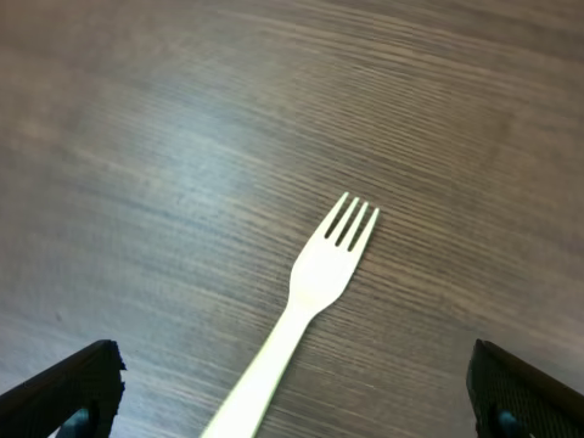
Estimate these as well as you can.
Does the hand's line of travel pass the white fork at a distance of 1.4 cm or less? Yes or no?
no

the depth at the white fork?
Along the camera's viewing axis, the white fork is 18.8 cm out.

